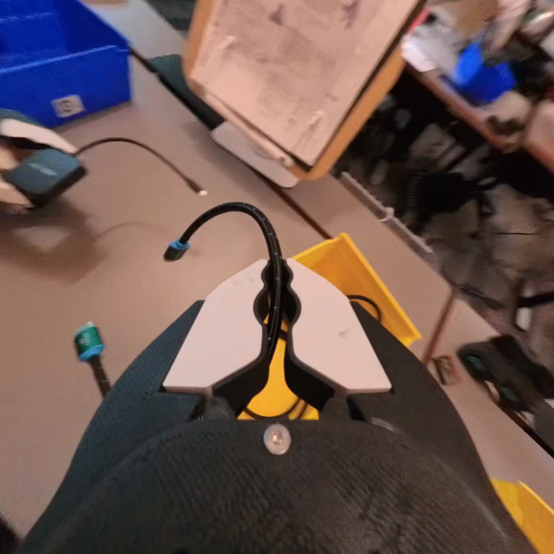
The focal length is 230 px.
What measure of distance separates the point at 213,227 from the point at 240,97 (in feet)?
0.768

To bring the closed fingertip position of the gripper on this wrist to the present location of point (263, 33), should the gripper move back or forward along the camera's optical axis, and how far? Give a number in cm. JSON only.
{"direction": "forward", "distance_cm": 22.6}

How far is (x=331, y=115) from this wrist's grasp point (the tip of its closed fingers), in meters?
0.367

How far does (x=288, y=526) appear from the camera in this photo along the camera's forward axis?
0.128 feet

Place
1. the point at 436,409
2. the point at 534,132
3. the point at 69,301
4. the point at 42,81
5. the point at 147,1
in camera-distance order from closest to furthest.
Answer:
the point at 436,409 < the point at 69,301 < the point at 42,81 < the point at 534,132 < the point at 147,1

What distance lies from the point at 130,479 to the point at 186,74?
0.593 metres

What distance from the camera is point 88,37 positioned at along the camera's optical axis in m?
0.465

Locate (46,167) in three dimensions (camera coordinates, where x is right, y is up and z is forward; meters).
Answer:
(-0.254, 0.121, 0.257)

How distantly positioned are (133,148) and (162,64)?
0.973 ft

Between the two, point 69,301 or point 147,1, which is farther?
point 147,1

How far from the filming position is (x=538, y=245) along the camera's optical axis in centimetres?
227.8

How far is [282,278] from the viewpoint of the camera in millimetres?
121

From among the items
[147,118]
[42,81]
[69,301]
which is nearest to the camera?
[69,301]

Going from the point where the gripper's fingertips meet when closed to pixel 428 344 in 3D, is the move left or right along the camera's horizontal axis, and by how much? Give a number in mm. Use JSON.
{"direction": "right", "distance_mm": 328}

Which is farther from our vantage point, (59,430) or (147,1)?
(147,1)

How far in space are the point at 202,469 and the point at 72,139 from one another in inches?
23.63

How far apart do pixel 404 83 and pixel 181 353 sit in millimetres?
1823

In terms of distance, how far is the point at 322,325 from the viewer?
0.083 m

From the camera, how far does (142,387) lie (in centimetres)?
6.4

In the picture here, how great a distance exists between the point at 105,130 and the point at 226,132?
0.244 metres

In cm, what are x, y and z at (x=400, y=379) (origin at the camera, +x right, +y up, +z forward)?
(3.5, -2.9, 6.6)

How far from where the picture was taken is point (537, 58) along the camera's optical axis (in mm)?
2157

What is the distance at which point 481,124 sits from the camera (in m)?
1.116

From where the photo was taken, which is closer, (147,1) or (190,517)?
(190,517)

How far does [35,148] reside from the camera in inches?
11.03

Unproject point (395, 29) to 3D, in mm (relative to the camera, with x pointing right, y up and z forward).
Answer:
(162, 340, 319)

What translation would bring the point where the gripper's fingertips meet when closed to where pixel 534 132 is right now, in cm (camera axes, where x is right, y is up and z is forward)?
(123.7, 68.6, 97.3)
